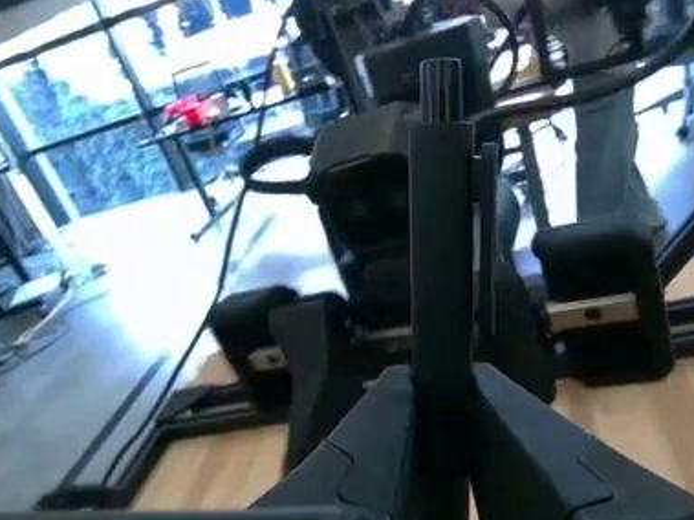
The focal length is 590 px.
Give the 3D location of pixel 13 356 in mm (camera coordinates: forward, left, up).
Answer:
(3426, 1878, -547)

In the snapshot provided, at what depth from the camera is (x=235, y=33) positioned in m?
4.059

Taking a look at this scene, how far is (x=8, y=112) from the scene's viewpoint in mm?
4422

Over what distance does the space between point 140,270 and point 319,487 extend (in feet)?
13.851

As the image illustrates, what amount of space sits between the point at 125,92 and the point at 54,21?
0.634 m

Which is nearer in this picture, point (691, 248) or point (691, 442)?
point (691, 442)

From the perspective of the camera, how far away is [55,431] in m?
2.532

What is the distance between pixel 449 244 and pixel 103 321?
3788mm

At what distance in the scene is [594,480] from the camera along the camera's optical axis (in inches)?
2.42

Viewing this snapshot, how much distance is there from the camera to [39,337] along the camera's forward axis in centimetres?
366.5

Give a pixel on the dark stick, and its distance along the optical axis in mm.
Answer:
(440, 303), 94 mm

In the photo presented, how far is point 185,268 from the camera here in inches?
155.91

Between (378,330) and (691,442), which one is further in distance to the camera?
(691,442)

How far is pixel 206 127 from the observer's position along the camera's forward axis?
13.669ft

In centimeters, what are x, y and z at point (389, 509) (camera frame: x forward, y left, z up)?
(6.0, -0.4, -2.6)

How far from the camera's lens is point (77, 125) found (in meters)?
4.426

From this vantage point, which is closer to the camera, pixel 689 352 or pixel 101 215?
pixel 689 352

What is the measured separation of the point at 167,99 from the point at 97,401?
237.8cm
